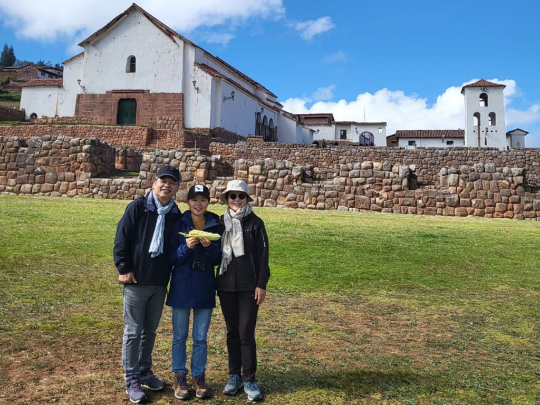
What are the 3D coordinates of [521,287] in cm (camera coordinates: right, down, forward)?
(325, 110, 566)

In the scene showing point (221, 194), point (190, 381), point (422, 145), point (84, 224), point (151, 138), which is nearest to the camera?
point (190, 381)

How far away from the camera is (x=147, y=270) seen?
2.98m

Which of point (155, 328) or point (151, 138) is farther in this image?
point (151, 138)

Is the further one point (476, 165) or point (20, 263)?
point (476, 165)

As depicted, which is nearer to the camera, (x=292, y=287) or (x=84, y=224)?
(x=292, y=287)

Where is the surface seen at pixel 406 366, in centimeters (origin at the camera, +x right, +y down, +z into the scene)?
(102, 123, 328)

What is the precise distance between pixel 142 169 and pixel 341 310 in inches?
530

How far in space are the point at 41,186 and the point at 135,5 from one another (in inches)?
923

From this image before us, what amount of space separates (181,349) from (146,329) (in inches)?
12.9

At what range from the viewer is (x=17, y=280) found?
16.5 ft

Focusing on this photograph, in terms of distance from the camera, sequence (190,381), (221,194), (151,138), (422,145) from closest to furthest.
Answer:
(190,381) < (221,194) < (151,138) < (422,145)

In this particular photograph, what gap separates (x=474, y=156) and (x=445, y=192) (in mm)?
12871

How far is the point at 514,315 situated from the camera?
178 inches

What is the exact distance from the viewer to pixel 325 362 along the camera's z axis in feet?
10.9

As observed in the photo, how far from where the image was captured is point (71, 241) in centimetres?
751

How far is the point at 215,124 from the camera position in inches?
1332

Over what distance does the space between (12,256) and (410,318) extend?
17.6 feet

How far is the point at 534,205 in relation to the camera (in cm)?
1403

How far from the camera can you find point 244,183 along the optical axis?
10.9 feet

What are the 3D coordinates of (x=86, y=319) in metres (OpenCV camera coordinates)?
(-1.68, 1.07, 4.00)

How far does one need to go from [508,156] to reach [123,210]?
2268cm

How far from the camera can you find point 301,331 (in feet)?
13.0
